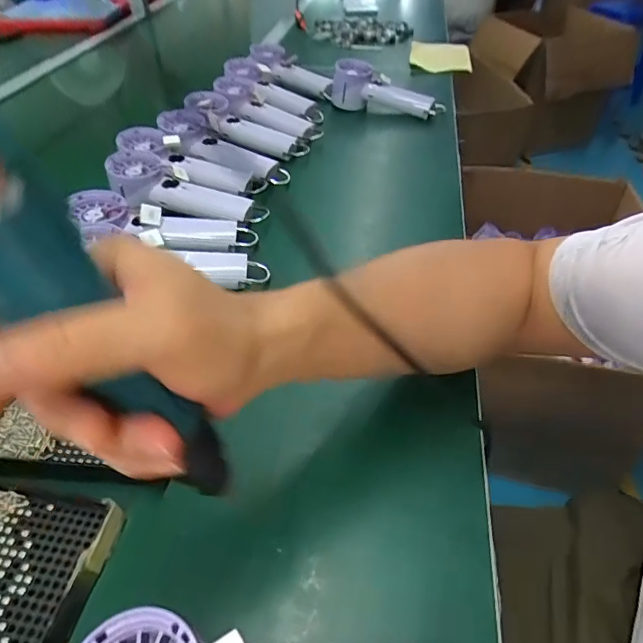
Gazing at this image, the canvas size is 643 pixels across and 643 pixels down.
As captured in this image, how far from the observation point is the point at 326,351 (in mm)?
250

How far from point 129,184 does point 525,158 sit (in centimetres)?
209.4

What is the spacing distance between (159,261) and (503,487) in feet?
3.75

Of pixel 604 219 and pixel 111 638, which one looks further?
pixel 604 219

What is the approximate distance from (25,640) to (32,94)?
1.84 meters

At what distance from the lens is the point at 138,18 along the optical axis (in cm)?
133.1

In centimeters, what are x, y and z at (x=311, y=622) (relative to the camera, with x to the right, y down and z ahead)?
(-0.6, 17.3, 26.8)

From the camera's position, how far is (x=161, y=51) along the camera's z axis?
2.12 metres

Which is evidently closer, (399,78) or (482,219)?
(399,78)

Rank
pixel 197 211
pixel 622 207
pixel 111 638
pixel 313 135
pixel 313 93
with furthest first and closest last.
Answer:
pixel 622 207, pixel 313 93, pixel 313 135, pixel 197 211, pixel 111 638

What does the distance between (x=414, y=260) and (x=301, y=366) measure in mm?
110

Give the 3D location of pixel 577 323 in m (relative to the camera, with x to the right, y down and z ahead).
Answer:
(0.167, 0.002, 0.304)

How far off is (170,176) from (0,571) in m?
0.43

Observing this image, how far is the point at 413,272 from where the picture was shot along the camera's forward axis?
0.30 metres

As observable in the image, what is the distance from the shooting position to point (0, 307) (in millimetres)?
159

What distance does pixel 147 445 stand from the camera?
18.3 centimetres

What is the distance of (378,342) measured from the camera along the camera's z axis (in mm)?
253

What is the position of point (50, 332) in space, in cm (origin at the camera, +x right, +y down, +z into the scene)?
(-8.8, 0.4, 15.2)

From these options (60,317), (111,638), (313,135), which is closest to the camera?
(60,317)

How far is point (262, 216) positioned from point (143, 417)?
0.40m

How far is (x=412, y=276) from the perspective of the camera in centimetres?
30.2

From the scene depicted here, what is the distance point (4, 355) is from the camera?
0.478ft
